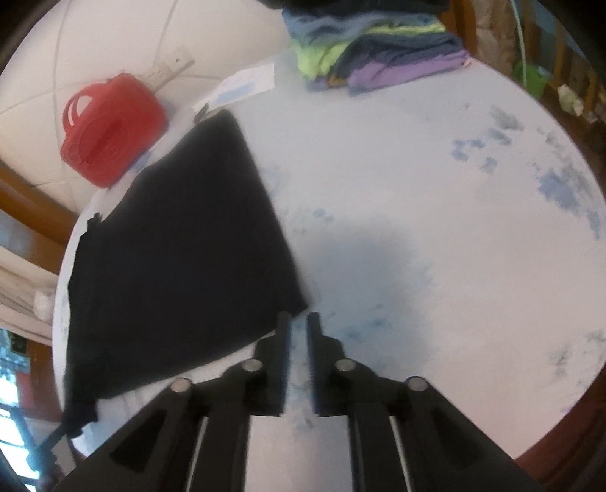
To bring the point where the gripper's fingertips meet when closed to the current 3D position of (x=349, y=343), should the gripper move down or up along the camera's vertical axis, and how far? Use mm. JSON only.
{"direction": "down", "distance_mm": 25}

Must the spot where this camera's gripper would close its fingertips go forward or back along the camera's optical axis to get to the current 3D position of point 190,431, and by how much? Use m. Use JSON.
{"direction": "back", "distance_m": 0.076}

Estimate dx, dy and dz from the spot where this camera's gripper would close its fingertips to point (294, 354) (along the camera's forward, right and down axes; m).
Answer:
(0.041, -0.004, 0.039)

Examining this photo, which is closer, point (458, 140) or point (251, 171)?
point (458, 140)

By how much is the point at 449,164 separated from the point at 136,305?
0.388 meters

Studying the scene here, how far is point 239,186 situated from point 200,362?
19.7cm

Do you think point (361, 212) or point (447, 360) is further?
point (361, 212)

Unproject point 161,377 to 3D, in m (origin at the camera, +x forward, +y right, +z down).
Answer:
(0.203, -0.155, 0.134)

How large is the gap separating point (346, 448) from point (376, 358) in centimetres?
7.5

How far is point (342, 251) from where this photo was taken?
18.7 cm

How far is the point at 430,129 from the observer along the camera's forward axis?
19.6 cm

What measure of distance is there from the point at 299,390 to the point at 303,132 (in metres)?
0.279

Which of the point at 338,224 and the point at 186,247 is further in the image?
the point at 186,247

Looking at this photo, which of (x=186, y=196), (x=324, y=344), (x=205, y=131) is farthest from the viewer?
(x=205, y=131)

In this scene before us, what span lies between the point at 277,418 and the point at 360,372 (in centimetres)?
12.2

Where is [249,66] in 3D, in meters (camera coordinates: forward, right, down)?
(0.464, -0.136, -0.520)

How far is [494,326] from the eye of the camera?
11.8 centimetres

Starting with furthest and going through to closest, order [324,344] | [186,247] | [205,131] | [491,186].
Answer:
1. [205,131]
2. [186,247]
3. [491,186]
4. [324,344]

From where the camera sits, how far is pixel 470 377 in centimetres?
11.3

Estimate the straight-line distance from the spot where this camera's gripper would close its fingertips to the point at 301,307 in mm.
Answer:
53

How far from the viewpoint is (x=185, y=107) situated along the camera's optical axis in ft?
1.668

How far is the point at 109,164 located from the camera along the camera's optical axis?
0.451 m

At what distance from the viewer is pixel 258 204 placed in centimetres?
23.8

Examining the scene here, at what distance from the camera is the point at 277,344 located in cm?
9.8

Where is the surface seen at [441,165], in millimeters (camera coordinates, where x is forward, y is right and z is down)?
(178, 134, -87)

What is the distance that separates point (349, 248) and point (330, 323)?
6.1 centimetres

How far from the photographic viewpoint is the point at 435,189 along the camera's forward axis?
173mm
